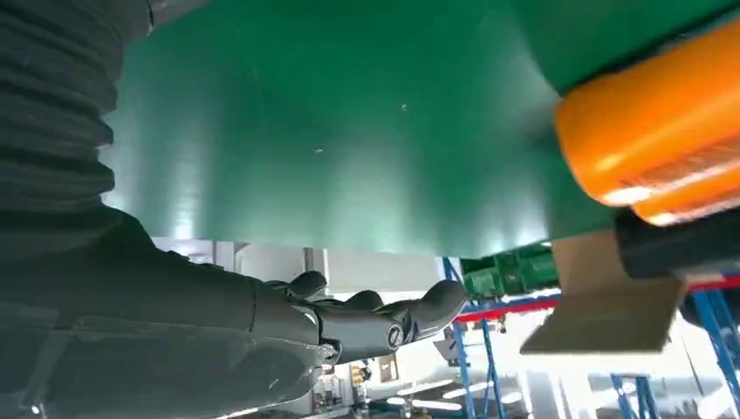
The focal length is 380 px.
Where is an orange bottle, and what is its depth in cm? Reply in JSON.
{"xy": [648, 121], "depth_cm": 20.0}
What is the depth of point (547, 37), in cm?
19.5
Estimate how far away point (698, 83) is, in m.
0.182
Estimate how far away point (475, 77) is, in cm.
22.1
